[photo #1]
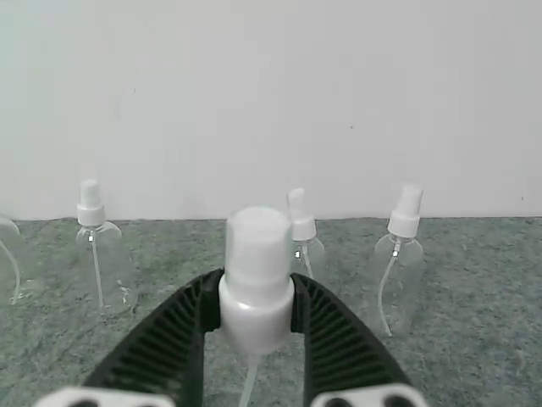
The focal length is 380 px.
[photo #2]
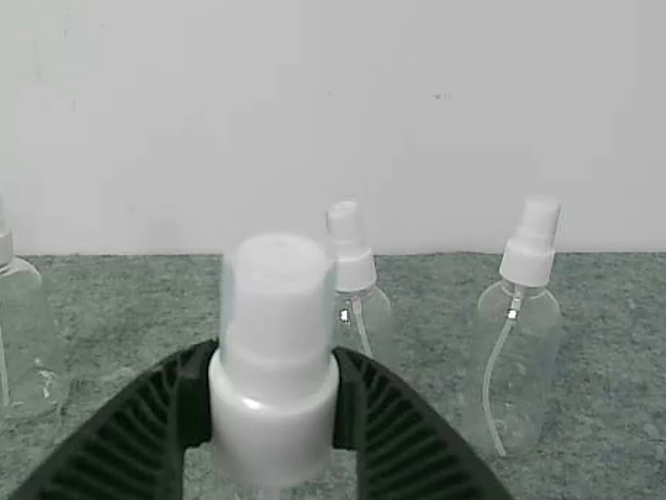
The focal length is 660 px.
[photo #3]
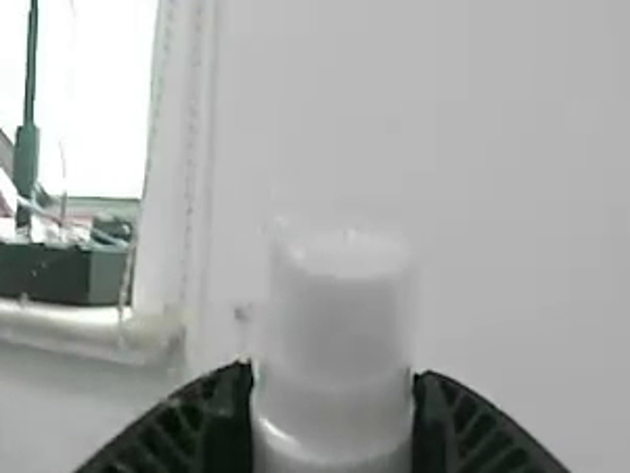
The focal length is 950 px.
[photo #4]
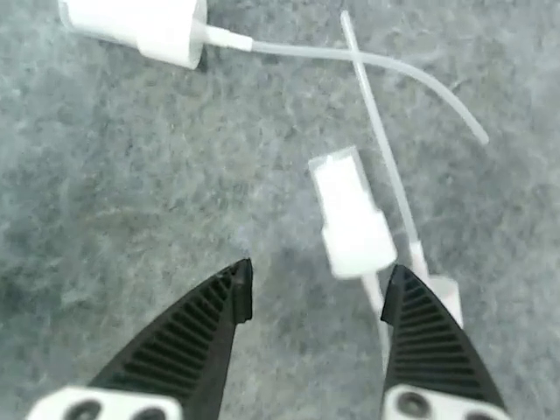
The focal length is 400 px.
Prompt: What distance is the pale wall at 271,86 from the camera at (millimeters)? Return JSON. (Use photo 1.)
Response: {"answer_mm": 414}

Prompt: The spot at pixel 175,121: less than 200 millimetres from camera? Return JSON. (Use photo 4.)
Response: {"answer": true}

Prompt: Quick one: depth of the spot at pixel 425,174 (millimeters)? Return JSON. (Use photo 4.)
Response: {"answer_mm": 159}

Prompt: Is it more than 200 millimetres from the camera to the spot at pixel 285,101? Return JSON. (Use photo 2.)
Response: {"answer": true}

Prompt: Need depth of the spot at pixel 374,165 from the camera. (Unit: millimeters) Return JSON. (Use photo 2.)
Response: {"answer_mm": 458}

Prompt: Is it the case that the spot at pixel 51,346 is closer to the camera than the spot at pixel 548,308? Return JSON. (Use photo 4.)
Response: {"answer": true}

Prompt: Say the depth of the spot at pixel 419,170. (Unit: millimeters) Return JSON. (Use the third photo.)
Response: {"answer_mm": 597}

